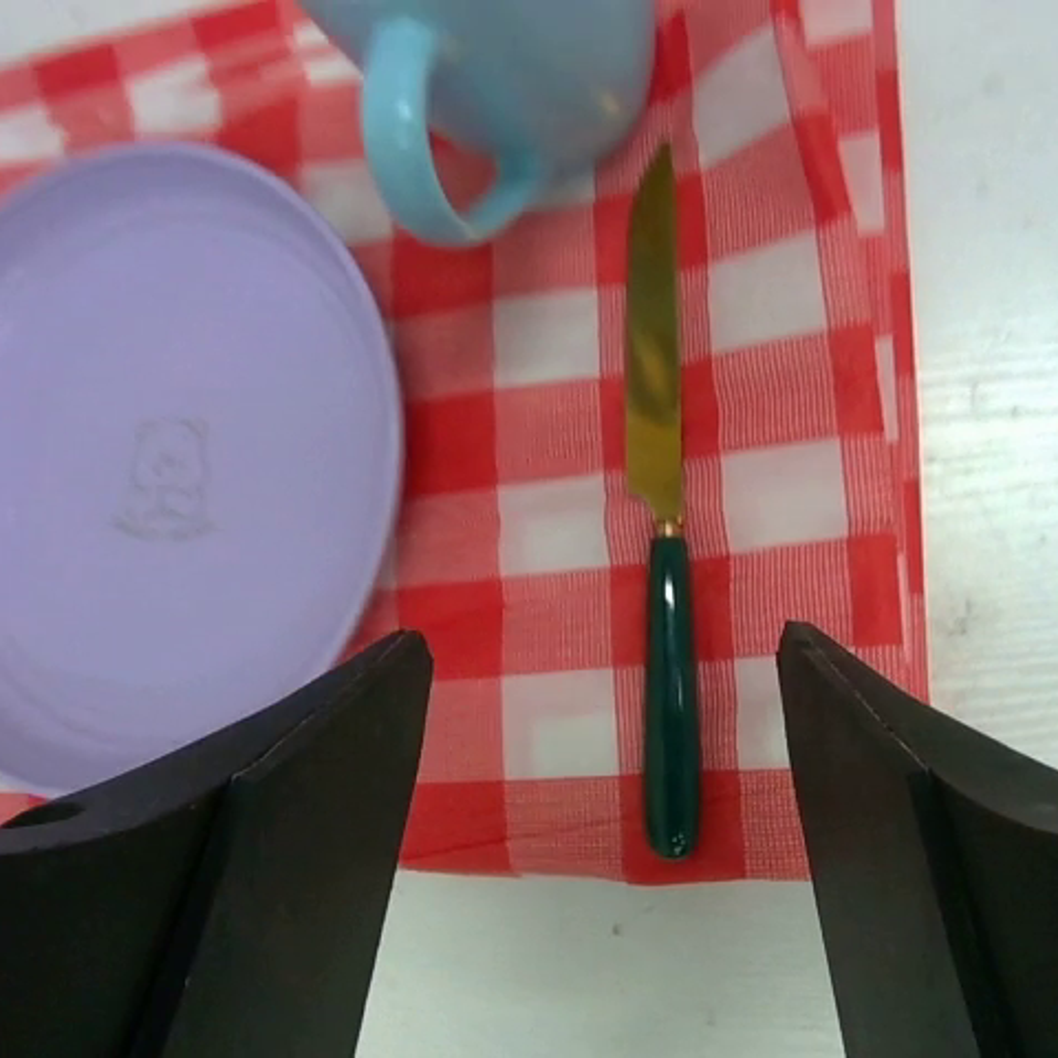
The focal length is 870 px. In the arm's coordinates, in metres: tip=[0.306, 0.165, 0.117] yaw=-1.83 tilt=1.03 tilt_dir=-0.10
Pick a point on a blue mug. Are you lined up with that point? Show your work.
Blue mug: at (497, 91)
Spot straight below the gripper: (689, 650)
Error right in the picture ≈ -0.030 m
Error up in the picture ≈ 0.124 m
Picture right, in the arm's axes = (cos(yaw), sin(yaw)) = (cos(-1.83), sin(-1.83)) = (-0.256, -0.967)
Picture up, in the arm's axes = (-sin(yaw), cos(yaw)) = (0.967, -0.256)
Move = error right × picture right + error up × picture up = -0.030 × (-0.256, -0.967) + 0.124 × (0.967, -0.256) = (0.128, -0.003) m
Target = tip + move = (0.306, 0.165) + (0.128, -0.003) = (0.434, 0.162) m
Distance to move = √(0.128² + (-0.003)²) = 0.128 m
Lined up (within 0.02 m)? 0.128 ≥ 0.02, so no
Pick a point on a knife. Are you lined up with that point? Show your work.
Knife: at (664, 554)
Spot straight below the gripper: (689, 650)
Error right in the picture ≈ -0.007 m
Error up in the picture ≈ 0.025 m
Picture right, in the arm's axes = (cos(yaw), sin(yaw)) = (cos(-1.83), sin(-1.83)) = (-0.256, -0.967)
Picture up, in the arm's axes = (-sin(yaw), cos(yaw)) = (0.967, -0.256)
Move = error right × picture right + error up × picture up = -0.007 × (-0.256, -0.967) + 0.025 × (0.967, -0.256) = (0.026, 0.000) m
Target = tip + move = (0.306, 0.165) + (0.026, 0.000) = (0.332, 0.165) m
Distance to move = √(0.026² + 0.000²) = 0.026 m
Lined up (within 0.02 m)? 0.026 ≥ 0.02, so no
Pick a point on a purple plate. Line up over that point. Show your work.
Purple plate: at (144, 463)
Spot straight below the gripper: (689, 650)
Error right in the picture ≈ -0.179 m
Error up in the picture ≈ 0.062 m
Picture right, in the arm's axes = (cos(yaw), sin(yaw)) = (cos(-1.83), sin(-1.83)) = (-0.256, -0.967)
Picture up, in the arm's axes = (-sin(yaw), cos(yaw)) = (0.967, -0.256)
Move = error right × picture right + error up × picture up = -0.179 × (-0.256, -0.967) + 0.062 × (0.967, -0.256) = (0.106, 0.157) m
Target = tip + move = (0.306, 0.165) + (0.106, 0.157) = (0.412, 0.322) m
Distance to move = √(0.106² + 0.157²) = 0.189 m
Lined up before moving (within 0.02 m)? 0.189 ≥ 0.02, so no
